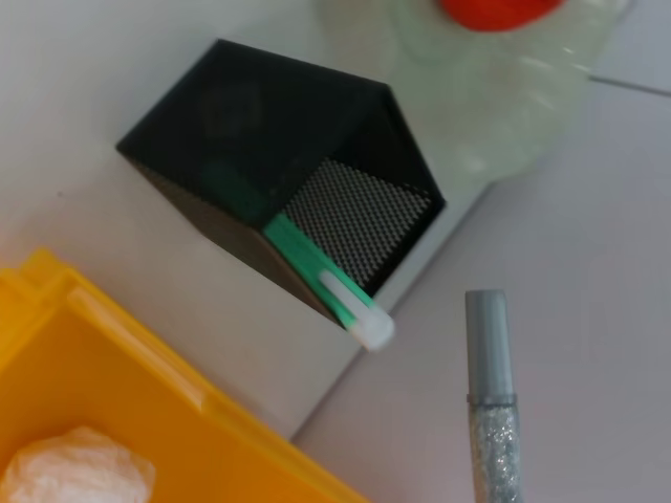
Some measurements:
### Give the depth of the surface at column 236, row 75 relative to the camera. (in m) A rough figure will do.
0.27m, roughly.

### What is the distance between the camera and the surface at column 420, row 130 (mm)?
Maybe 405mm.

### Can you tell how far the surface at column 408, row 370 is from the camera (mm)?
Around 434mm.

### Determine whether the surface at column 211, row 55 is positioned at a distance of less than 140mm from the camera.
no

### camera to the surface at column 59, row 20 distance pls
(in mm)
Somewhere near 247mm.

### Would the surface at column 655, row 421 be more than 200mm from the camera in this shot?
yes

